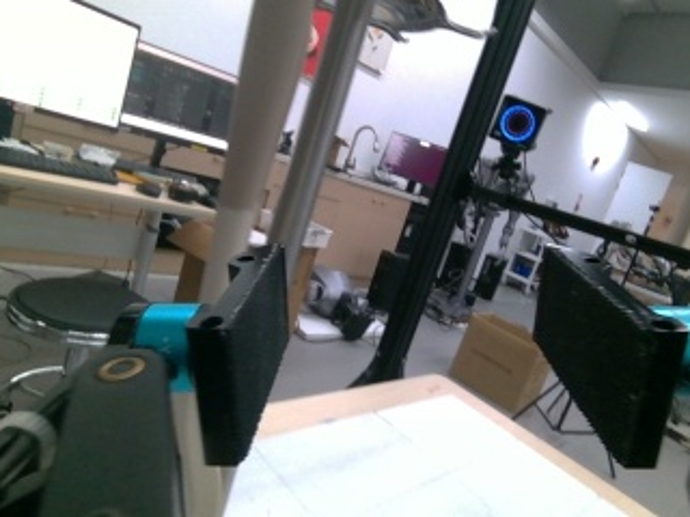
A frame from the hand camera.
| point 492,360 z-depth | 2.35 m |
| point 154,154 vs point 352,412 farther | point 154,154 |
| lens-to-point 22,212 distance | 1.68 m |
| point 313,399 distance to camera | 0.63 m |
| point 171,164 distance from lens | 2.32 m |
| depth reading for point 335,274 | 2.77 m |
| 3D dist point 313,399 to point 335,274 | 2.15 m |
